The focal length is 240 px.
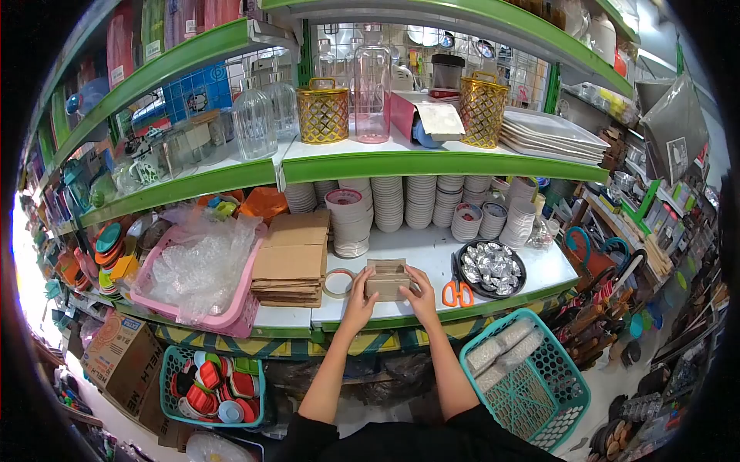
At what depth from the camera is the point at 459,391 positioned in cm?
36.2

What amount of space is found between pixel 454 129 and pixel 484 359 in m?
0.575

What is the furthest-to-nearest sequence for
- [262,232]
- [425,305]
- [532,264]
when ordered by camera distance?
[532,264] > [262,232] > [425,305]

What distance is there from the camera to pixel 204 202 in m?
0.681

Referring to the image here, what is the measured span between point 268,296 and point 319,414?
30.1 centimetres

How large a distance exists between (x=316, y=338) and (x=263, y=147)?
467 millimetres

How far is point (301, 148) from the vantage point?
405mm

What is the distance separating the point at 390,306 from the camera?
562 millimetres

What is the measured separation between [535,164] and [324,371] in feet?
1.970

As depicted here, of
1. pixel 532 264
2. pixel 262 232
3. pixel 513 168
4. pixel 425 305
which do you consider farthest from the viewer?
pixel 532 264

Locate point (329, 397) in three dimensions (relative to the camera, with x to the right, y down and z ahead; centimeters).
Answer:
(-8.8, 32.5, 36.2)

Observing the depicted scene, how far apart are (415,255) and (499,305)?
317mm

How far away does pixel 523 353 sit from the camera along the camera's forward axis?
51.3cm

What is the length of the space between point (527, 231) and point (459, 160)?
0.429 metres

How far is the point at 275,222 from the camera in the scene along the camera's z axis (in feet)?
1.878

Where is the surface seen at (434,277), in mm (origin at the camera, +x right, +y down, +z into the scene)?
(163, 134, 628)

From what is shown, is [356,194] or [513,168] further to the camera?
[356,194]

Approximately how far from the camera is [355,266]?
0.649m

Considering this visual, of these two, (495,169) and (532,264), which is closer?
(495,169)

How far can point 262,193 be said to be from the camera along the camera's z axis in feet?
2.355

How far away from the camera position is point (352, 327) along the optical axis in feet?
1.520

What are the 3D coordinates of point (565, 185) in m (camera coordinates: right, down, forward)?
(2.359, -0.533, 2.182)
